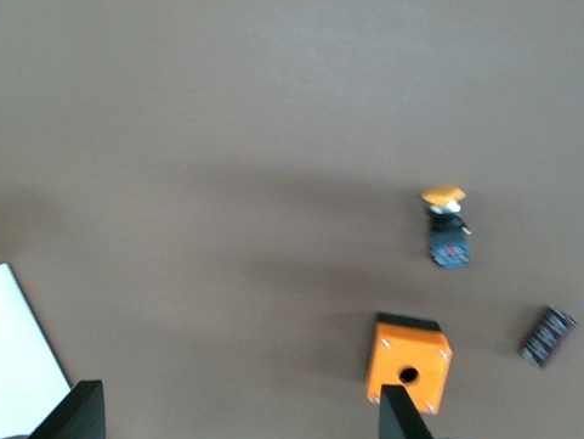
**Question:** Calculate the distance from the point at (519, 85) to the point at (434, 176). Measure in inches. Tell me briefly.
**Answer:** Around 4.7 in, point to point.

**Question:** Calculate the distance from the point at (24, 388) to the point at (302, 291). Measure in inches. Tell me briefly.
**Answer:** Around 13.8 in, point to point.

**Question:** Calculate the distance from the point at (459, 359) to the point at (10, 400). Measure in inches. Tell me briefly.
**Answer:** Around 20.2 in, point to point.

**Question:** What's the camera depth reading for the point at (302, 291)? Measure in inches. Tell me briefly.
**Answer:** 21.4 in or so.

